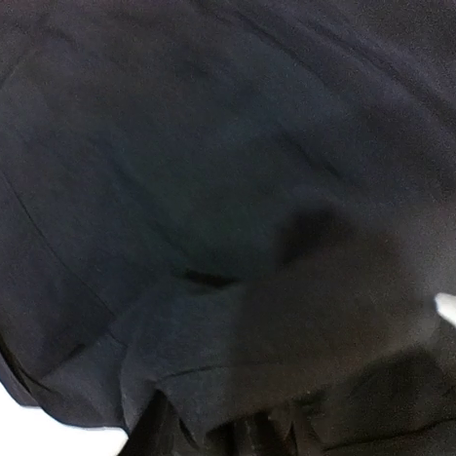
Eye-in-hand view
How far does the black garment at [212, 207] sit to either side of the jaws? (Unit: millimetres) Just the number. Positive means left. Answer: -4
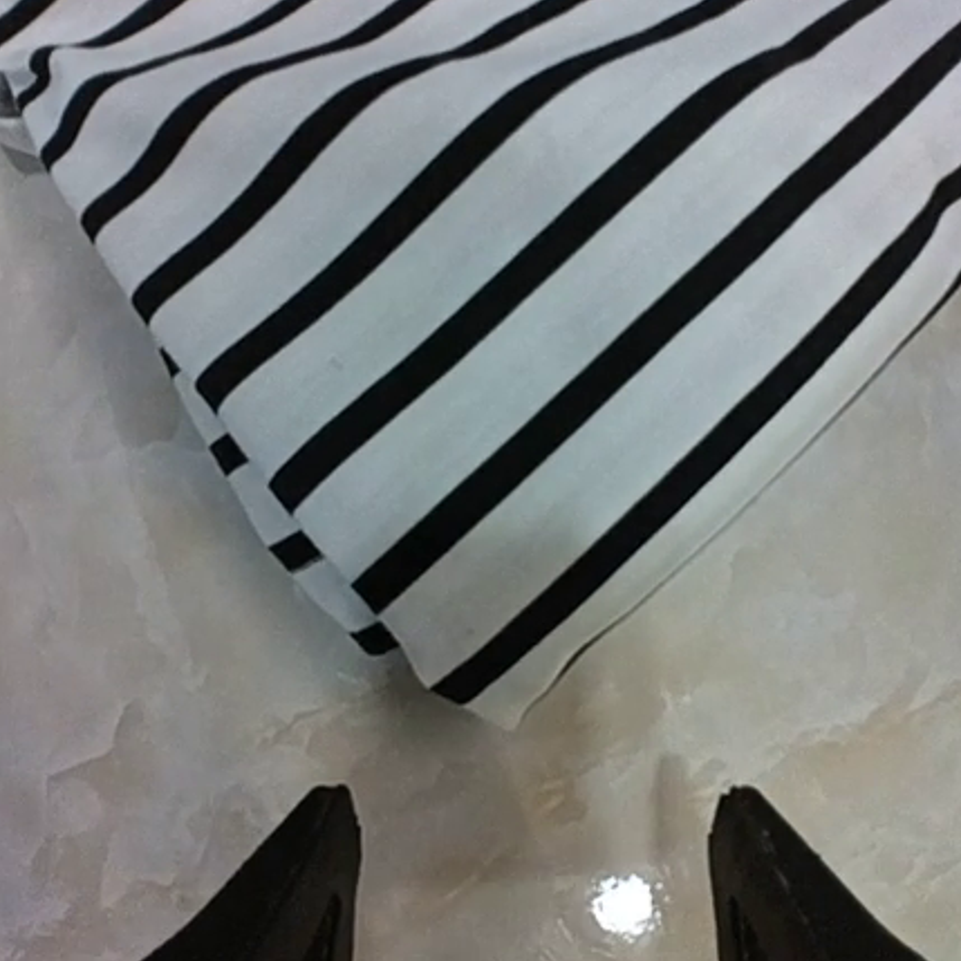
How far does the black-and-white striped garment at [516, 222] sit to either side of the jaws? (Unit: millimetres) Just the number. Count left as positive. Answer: 3
